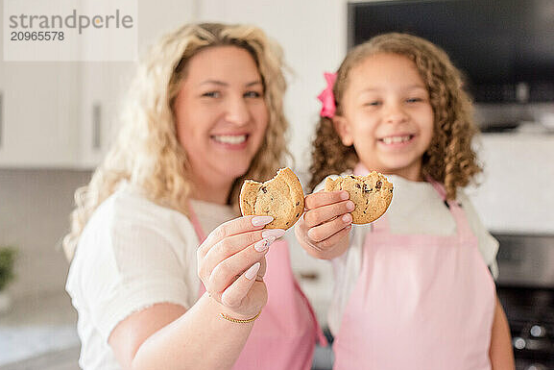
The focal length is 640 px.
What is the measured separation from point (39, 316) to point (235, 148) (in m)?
0.86

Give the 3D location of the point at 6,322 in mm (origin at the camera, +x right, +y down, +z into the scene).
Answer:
(-540, 274, 1272)

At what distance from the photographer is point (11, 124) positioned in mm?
1249

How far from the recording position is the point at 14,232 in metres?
1.54

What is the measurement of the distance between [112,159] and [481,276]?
1.37ft

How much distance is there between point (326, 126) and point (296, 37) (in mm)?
773

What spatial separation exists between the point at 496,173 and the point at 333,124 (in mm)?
913

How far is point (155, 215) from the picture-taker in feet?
2.01

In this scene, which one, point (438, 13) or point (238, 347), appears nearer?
point (238, 347)

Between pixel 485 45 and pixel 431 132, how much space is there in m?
0.67

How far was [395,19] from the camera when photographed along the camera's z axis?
3.97 feet

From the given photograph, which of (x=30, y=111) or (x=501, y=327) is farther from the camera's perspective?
(x=30, y=111)

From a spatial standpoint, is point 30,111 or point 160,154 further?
point 30,111

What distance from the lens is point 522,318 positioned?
130 cm

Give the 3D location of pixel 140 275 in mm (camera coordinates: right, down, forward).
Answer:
(-119, 79, 556)

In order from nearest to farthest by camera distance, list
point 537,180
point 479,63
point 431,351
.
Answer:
point 431,351 → point 479,63 → point 537,180

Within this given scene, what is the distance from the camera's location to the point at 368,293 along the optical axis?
0.58m

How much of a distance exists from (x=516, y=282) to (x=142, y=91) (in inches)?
40.5

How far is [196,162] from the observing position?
0.67m

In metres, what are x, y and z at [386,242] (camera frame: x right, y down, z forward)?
(0.10, 0.05, 0.58)

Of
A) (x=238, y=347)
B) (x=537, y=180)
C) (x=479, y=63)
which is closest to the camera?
(x=238, y=347)

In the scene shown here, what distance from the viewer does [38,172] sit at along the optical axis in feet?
5.08

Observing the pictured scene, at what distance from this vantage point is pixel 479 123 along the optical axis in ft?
4.16
